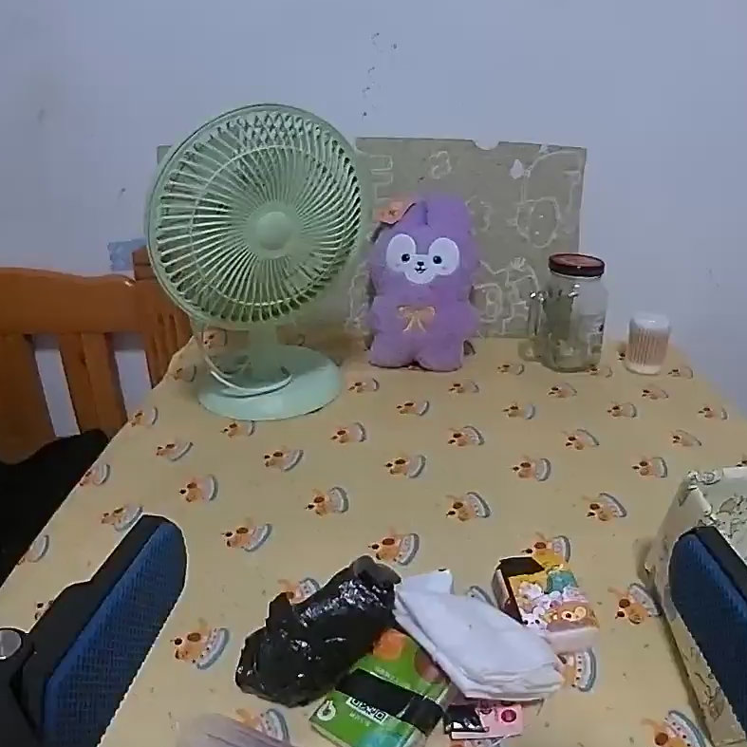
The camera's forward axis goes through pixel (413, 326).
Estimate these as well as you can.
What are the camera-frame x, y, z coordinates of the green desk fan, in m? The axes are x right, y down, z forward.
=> -0.147, -0.134, 0.489
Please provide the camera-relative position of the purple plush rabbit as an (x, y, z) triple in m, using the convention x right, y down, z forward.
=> 0.002, -0.113, 0.713
